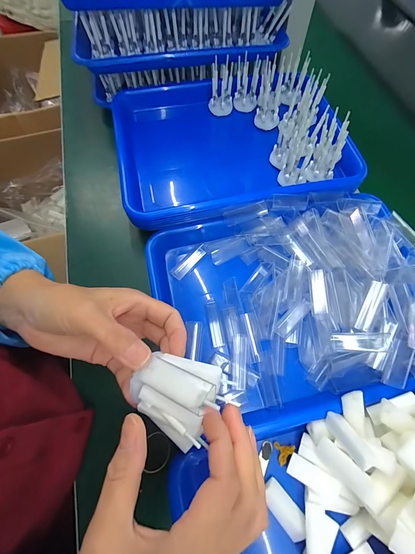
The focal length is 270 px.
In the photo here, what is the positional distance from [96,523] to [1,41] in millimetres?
1345

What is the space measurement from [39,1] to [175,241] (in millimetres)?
1191

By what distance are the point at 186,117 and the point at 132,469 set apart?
1.597 ft

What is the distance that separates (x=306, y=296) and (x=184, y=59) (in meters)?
0.397

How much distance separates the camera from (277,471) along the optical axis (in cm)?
26.2

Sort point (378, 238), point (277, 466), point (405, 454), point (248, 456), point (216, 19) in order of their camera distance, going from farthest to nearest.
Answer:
point (216, 19) → point (378, 238) → point (277, 466) → point (405, 454) → point (248, 456)

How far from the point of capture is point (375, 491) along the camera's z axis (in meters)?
0.220

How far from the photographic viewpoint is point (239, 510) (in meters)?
0.166

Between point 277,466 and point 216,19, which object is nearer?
point 277,466

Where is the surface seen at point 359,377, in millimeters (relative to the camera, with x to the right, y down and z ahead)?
(164, 107, 281)

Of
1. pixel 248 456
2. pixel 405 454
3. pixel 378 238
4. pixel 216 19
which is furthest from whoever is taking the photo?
pixel 216 19

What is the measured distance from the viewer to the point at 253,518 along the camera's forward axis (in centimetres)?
17.3

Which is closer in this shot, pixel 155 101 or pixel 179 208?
pixel 179 208

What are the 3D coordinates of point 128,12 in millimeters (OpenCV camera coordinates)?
(-106, -363, 355)

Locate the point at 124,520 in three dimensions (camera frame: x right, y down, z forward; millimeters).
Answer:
(-46, 136, 156)

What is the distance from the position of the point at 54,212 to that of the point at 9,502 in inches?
33.26

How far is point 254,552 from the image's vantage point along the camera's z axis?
247 millimetres

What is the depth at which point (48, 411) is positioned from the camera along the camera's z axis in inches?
9.35

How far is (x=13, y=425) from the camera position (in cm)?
20.4

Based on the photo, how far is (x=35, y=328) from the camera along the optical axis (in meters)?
0.227

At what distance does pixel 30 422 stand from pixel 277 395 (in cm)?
22.6

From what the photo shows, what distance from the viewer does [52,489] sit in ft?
0.785

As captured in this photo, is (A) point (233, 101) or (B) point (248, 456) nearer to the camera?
(B) point (248, 456)
